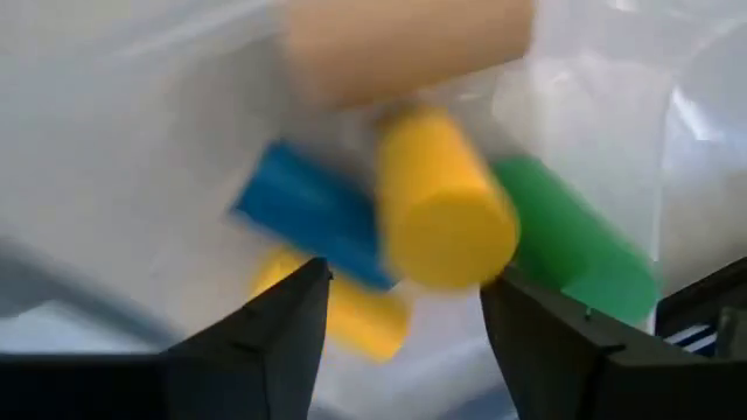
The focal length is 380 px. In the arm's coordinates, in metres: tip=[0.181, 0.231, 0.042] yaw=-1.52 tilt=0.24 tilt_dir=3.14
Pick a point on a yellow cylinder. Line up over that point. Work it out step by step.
Yellow cylinder: pixel (449, 216)
Going straight down, the gripper lands at: (400, 183)
Offset right in the picture ~ 0.007 m
Offset up in the picture ~ 0.029 m (as if seen from straight overhead; perspective puts the point's pixel below the landing spot)
Picture right, in the arm's axes = (cos(yaw), sin(yaw)) = (cos(-1.52), sin(-1.52)) = (0.051, -0.999)
Picture up, in the arm's axes = (-sin(yaw), cos(yaw)) = (0.999, 0.051)
Move = offset right * picture right + offset up * picture up = 0.007 * (0.051, -0.999) + 0.029 * (0.999, 0.051) = (0.029, -0.006) m
Target = tip + move = (0.181, 0.231) + (0.029, -0.006) = (0.210, 0.225) m
Distance to move = sqrt(0.029**2 + (-0.006)**2) = 0.030 m
Lined up already (within 0.02 m)? 0.030 >= 0.02, so no
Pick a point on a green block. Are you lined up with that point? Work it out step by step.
Green block: pixel (571, 238)
Going straight down, the gripper lands at: (400, 183)
Offset right in the picture ~ 0.046 m
Offset up in the picture ~ 0.011 m (as if seen from straight overhead; perspective puts the point's pixel below the landing spot)
Picture right, in the arm's axes = (cos(yaw), sin(yaw)) = (cos(-1.52), sin(-1.52)) = (0.051, -0.999)
Picture up, in the arm's axes = (-sin(yaw), cos(yaw)) = (0.999, 0.051)
Move = offset right * picture right + offset up * picture up = 0.046 * (0.051, -0.999) + 0.011 * (0.999, 0.051) = (0.013, -0.045) m
Target = tip + move = (0.181, 0.231) + (0.013, -0.045) = (0.194, 0.186) m
Distance to move = sqrt(0.013**2 + (-0.045)**2) = 0.047 m
Lined up (within 0.02 m)? 0.047 >= 0.02, so no
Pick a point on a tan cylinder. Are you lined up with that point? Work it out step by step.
Tan cylinder: pixel (402, 42)
Going straight down, the gripper lands at: (400, 183)
Offset right in the picture ~ -0.003 m
Offset up in the picture ~ 0.058 m
Picture right, in the arm's axes = (cos(yaw), sin(yaw)) = (cos(-1.52), sin(-1.52)) = (0.051, -0.999)
Picture up, in the arm's axes = (-sin(yaw), cos(yaw)) = (0.999, 0.051)
Move = offset right * picture right + offset up * picture up = -0.003 * (0.051, -0.999) + 0.058 * (0.999, 0.051) = (0.058, 0.006) m
Target = tip + move = (0.181, 0.231) + (0.058, 0.006) = (0.239, 0.237) m
Distance to move = sqrt(0.058**2 + 0.006**2) = 0.058 m
Lined up (within 0.02 m)? 0.058 >= 0.02, so no
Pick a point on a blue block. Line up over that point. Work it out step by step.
Blue block: pixel (311, 216)
Going straight down, the gripper lands at: (400, 183)
Offset right in the picture ~ -0.031 m
Offset up in the picture ~ 0.004 m
Picture right, in the arm's axes = (cos(yaw), sin(yaw)) = (cos(-1.52), sin(-1.52)) = (0.051, -0.999)
Picture up, in the arm's axes = (-sin(yaw), cos(yaw)) = (0.999, 0.051)
Move = offset right * picture right + offset up * picture up = -0.031 * (0.051, -0.999) + 0.004 * (0.999, 0.051) = (0.002, 0.031) m
Target = tip + move = (0.181, 0.231) + (0.002, 0.031) = (0.183, 0.262) m
Distance to move = sqrt(0.002**2 + 0.031**2) = 0.031 m
Lined up already (within 0.02 m)? 0.031 >= 0.02, so no
